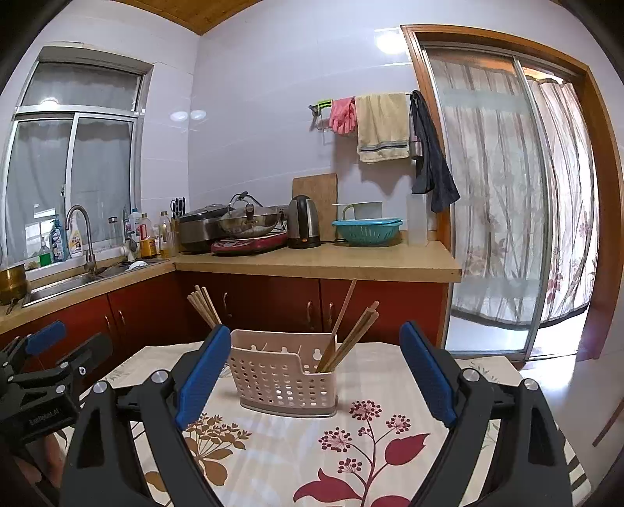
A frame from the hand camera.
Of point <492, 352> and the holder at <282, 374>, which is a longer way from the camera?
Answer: Point <492, 352>
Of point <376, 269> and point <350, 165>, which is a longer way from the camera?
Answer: Point <350, 165>
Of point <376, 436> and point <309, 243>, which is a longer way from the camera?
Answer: Point <309, 243>
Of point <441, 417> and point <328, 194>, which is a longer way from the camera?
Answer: Point <328, 194>
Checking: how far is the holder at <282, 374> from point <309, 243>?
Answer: 74.0 cm
